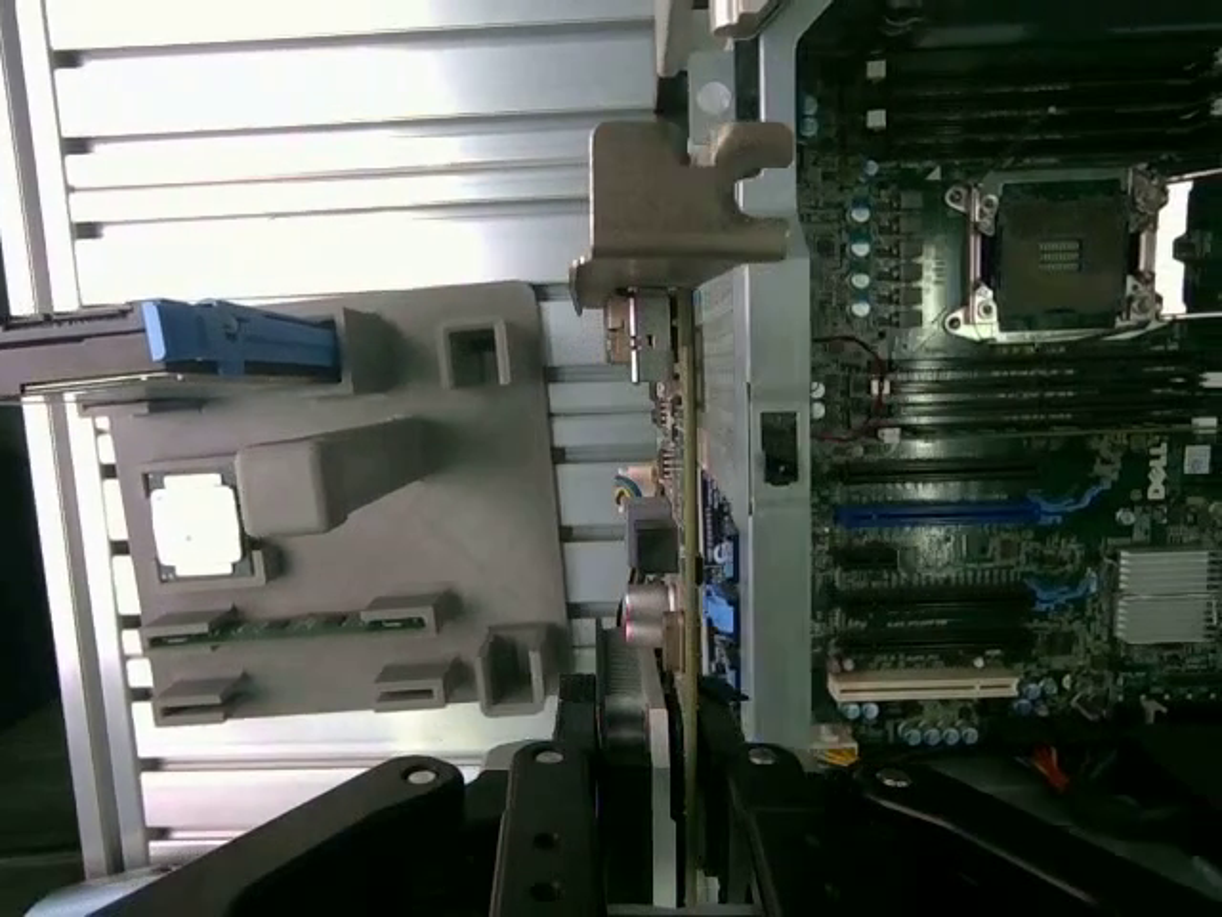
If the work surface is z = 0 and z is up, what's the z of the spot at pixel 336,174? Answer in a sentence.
The spot at pixel 336,174 is 0.0 centimeters above the work surface.
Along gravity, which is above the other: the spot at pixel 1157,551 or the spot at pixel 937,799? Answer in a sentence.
The one that's higher is the spot at pixel 937,799.
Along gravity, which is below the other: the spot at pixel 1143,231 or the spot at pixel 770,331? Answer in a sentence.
The one that's lower is the spot at pixel 1143,231.
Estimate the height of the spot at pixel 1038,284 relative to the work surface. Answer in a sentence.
Measured up from the work surface, the spot at pixel 1038,284 is at 1.7 centimeters.
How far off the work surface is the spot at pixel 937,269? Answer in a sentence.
Relative to the work surface, the height of the spot at pixel 937,269 is 1.8 centimeters.
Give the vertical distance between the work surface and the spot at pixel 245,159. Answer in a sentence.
The spot at pixel 245,159 is 0.0 centimeters above the work surface.
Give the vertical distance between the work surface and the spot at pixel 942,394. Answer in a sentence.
The spot at pixel 942,394 is 1.7 centimeters above the work surface.
